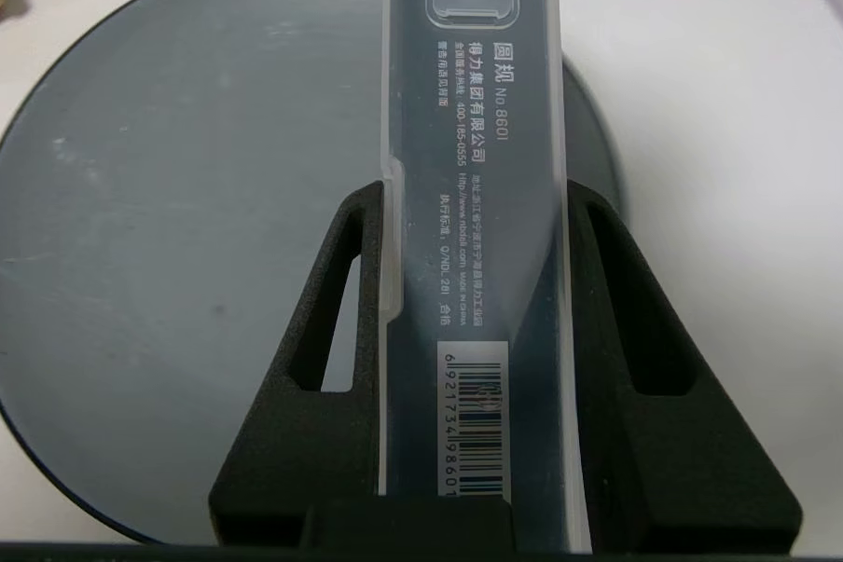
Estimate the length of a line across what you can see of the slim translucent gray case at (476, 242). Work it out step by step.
Actual size: about 3.7 cm
Endpoints: (383, 248), (566, 238)
Size in pixels = sqrt((566 - 383)^2 + (248 - 238)^2) = 183 px
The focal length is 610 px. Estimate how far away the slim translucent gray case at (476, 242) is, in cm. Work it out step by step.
Distance = focal length * actual size / size in pixels = 610 * 3.7 / 183 = 12.3 cm
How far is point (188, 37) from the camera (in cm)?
25.1
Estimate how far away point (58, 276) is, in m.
0.21
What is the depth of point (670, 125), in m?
0.27
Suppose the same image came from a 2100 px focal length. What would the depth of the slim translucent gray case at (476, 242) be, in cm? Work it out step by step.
Distance = focal length * actual size / size in pixels = 2100 * 3.7 / 183 = 42.5 cm
